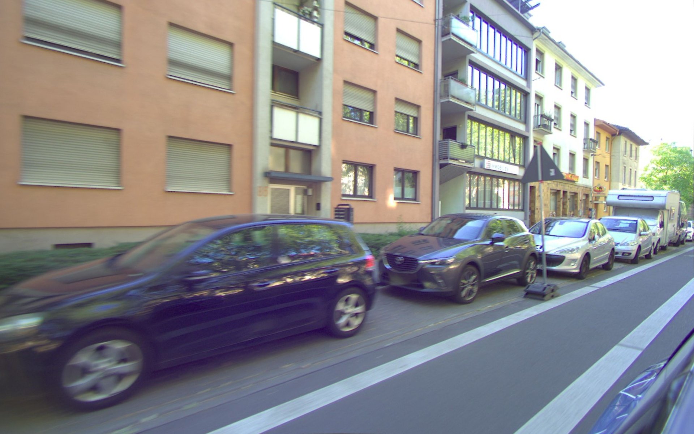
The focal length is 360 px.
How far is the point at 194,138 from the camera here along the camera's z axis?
32.7 ft

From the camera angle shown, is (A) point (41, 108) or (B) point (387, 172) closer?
(A) point (41, 108)

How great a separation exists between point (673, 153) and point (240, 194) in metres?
75.9

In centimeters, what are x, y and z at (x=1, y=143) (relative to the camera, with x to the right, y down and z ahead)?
(-695, -136, 731)

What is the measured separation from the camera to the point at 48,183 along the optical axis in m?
7.84

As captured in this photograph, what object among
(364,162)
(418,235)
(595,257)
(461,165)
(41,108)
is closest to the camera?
(418,235)

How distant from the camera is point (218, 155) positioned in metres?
10.4

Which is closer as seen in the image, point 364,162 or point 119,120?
point 119,120

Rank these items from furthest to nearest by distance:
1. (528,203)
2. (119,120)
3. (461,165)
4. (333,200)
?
(528,203)
(461,165)
(333,200)
(119,120)

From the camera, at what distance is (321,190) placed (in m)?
12.4

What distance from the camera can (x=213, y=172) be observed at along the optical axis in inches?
406

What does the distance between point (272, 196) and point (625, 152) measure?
133 ft

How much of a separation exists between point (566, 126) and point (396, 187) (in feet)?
67.0

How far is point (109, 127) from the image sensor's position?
8647 millimetres

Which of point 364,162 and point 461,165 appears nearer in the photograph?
point 364,162

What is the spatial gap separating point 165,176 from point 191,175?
66 centimetres

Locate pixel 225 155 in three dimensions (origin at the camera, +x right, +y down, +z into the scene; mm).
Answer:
(-3437, -1623, 10539)

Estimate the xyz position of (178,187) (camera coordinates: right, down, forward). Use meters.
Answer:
(-4.44, -0.67, 9.73)

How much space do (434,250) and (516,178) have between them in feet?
63.7

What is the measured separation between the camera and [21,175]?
755cm

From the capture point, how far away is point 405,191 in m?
15.9

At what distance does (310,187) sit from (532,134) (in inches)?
740

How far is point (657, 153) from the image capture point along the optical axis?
59584 millimetres
